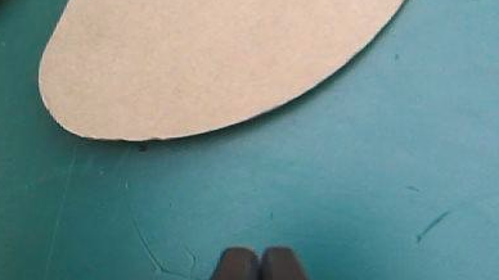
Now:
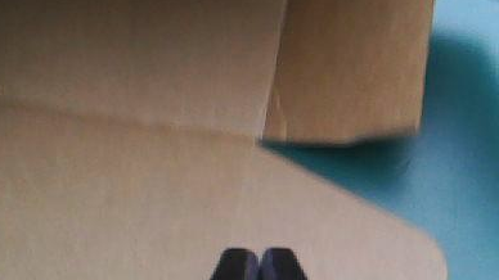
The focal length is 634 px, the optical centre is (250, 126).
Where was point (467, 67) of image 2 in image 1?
out of view
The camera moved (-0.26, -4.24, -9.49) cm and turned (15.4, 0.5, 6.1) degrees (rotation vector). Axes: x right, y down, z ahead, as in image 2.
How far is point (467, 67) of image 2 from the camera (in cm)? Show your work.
In image 1: out of view, so can't triangulate
Depth ≈ 31.1 cm
